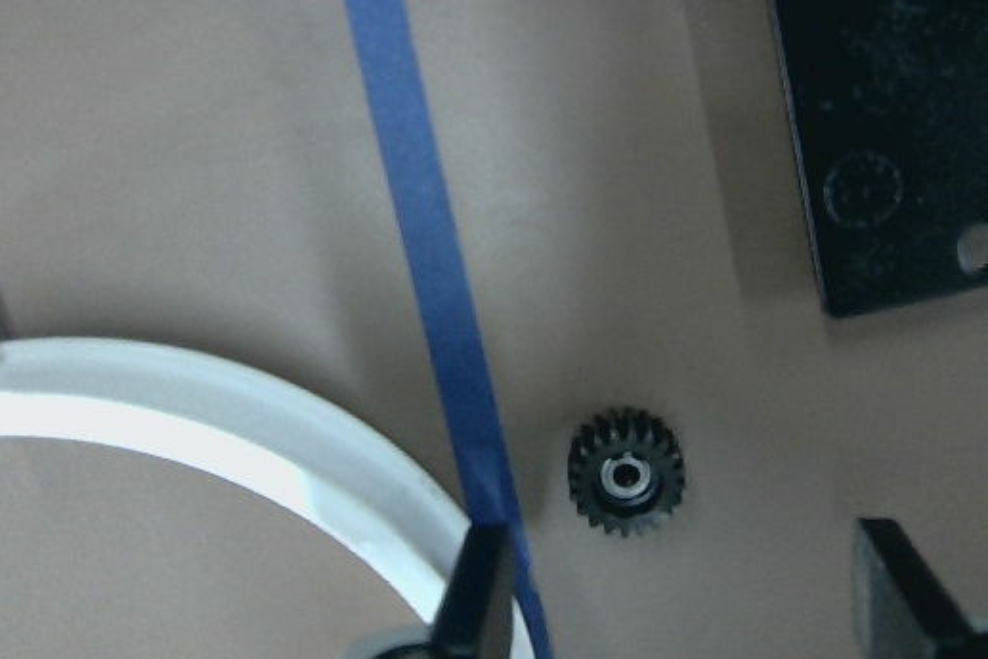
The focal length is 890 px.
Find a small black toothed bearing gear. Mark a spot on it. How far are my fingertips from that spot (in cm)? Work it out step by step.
Where the fingertips would meet: at (679, 565), depth ≈ 16.0 cm
Small black toothed bearing gear: at (625, 459), depth ≈ 16.6 cm
Ahead = object depth − fingertip depth = 16.6 − 16.0 = 0.6 cm
Right of the fingertips ≈ -1.0 cm
Down from the fingertips ≈ -1.8 cm
Distance = √(ahead² + right² + down²) = √(0.6² + (-1.0)² + (-1.8)²) = 2.1 cm
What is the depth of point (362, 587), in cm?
17.6
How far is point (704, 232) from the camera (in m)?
0.163
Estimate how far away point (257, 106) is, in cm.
15.5
